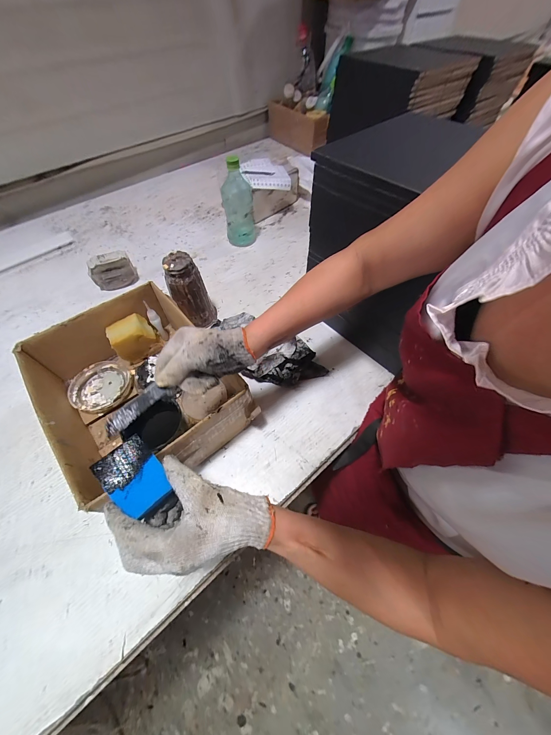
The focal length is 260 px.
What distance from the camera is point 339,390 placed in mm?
518

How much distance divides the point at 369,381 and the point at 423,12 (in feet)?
5.32

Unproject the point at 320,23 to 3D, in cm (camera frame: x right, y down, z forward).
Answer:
(17.5, -134.6, 104.4)

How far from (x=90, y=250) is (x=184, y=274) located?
50.4 cm

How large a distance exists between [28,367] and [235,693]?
118.7cm

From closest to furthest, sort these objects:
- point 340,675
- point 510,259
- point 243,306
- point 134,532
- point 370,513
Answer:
point 510,259
point 134,532
point 370,513
point 243,306
point 340,675

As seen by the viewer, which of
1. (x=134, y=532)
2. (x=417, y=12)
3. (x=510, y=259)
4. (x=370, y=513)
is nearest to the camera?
(x=510, y=259)

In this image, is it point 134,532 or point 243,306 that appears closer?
point 134,532

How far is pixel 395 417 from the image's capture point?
0.30 meters

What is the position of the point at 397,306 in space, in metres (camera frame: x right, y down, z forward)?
(0.198, -0.099, 0.435)

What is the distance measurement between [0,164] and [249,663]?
1.88 m

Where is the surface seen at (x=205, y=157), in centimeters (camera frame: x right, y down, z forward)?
(-30.2, -90.3, 113.2)

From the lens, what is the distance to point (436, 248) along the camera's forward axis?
0.891 ft

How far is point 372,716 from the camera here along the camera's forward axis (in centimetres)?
84.1

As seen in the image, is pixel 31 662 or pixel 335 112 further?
pixel 335 112

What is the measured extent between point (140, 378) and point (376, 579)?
46.1 centimetres

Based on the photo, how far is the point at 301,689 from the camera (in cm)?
86.7

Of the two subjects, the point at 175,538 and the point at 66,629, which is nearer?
the point at 175,538

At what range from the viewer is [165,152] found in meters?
1.03

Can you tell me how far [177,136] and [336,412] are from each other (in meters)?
1.23

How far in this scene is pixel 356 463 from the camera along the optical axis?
47.4 centimetres

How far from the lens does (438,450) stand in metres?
0.21

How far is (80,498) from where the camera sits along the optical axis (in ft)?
0.98
